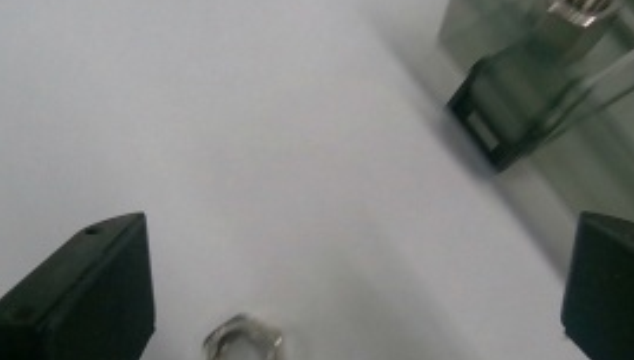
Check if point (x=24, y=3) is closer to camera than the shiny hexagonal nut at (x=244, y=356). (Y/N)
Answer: N
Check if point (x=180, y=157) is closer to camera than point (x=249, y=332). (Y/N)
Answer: N
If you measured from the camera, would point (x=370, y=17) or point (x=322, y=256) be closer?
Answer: point (x=322, y=256)
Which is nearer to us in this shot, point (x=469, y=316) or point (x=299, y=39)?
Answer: point (x=469, y=316)
